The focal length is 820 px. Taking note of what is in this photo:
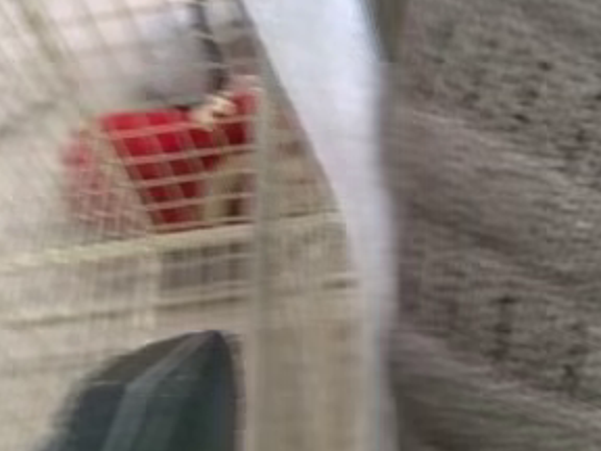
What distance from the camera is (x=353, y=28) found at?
0.091 metres

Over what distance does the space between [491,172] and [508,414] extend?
0.066 ft

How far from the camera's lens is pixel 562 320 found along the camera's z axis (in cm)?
6.7

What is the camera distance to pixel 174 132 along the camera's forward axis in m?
0.331

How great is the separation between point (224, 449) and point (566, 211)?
45 mm

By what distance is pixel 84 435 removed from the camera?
0.069 metres

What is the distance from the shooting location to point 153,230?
13.98 inches

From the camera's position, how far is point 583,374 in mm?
66

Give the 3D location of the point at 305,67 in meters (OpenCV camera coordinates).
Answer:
(0.001, -0.017, 0.092)

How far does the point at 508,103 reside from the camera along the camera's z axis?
0.225 feet

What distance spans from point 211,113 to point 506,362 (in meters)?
0.271

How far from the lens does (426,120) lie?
0.073 metres

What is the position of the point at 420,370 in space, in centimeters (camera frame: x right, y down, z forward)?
(1.1, 1.3, 7.2)

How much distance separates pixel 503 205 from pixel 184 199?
28.5 cm

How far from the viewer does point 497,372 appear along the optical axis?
0.223 ft

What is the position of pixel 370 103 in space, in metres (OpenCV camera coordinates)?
(0.008, -0.013, 0.089)
